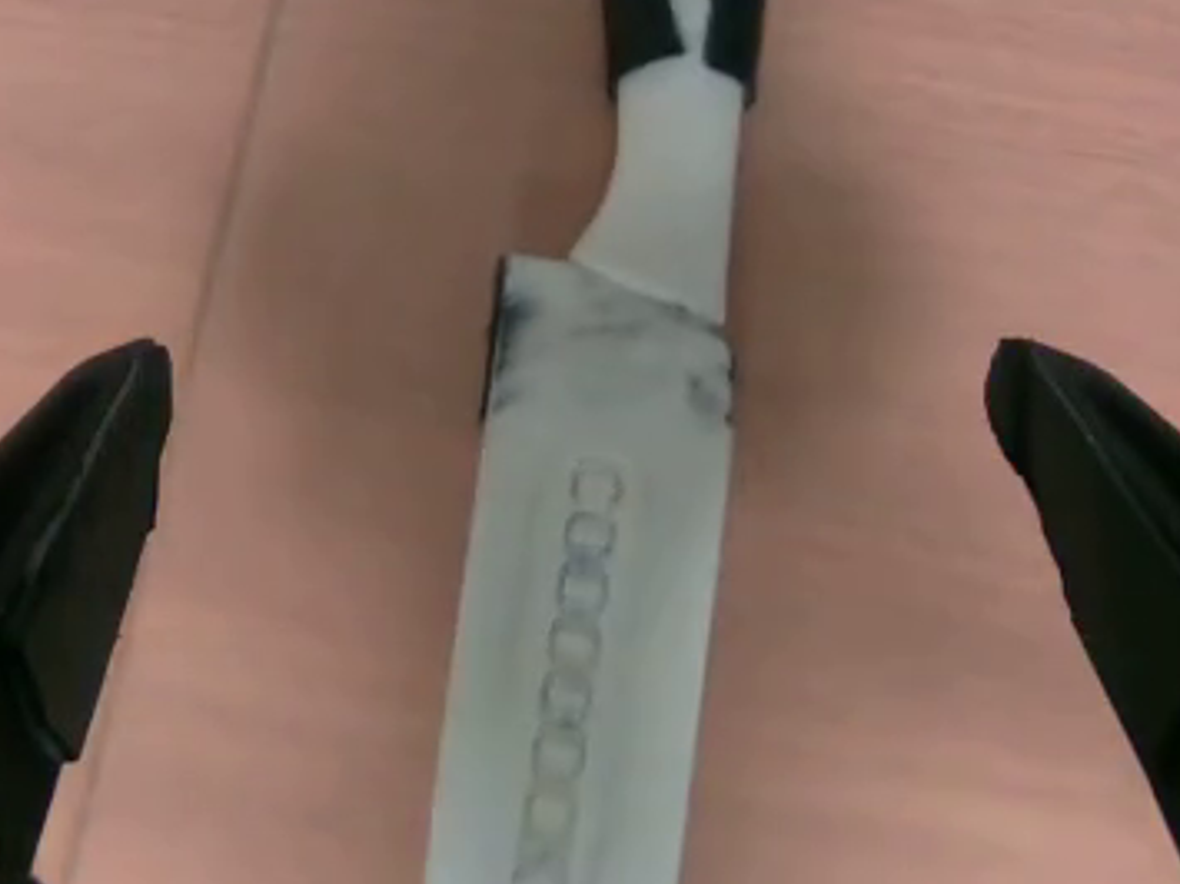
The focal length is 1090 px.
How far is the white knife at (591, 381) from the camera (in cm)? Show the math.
Real size ~ 4.4 cm
Opposite edges: (493, 370), (731, 399)
Apparent size = sqrt((731 - 493)**2 + (399 - 370)**2) = 240 px
Depth = focal length * real size / apparent size = 1090 * 4.4 / 240 = 20.0 cm
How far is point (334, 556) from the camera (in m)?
0.203
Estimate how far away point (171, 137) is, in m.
0.222
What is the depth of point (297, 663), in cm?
19.9
